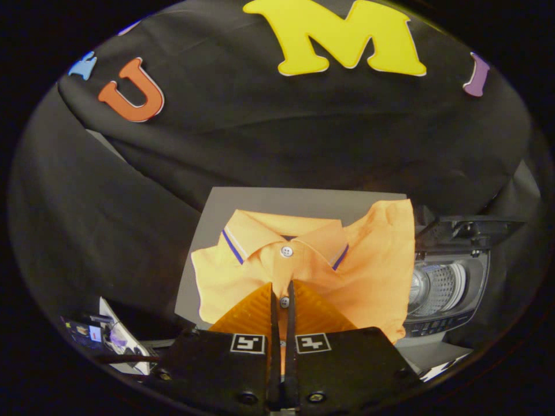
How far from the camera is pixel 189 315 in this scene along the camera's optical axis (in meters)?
0.231

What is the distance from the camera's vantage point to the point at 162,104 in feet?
1.276

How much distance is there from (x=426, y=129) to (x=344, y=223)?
0.483 metres

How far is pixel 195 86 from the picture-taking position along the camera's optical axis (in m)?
0.339

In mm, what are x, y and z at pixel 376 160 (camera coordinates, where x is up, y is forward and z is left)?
(193, 565, -341)

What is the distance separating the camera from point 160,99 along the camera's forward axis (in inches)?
14.41

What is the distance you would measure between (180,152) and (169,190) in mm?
413

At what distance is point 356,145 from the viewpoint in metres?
0.520

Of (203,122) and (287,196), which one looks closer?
(287,196)

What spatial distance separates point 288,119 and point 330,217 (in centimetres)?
36.3

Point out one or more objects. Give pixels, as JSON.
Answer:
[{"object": "washing machine", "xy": [447, 289]}]

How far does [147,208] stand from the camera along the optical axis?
2.469ft

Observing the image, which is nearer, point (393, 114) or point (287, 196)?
point (287, 196)

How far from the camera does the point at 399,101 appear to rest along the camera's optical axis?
0.313 meters

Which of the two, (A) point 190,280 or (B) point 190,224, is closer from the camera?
(A) point 190,280

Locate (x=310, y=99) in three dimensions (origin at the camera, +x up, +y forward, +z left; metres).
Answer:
(0.309, 0.378, -0.077)

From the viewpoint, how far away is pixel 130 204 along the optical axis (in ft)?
2.143

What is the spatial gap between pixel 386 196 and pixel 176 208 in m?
1.013
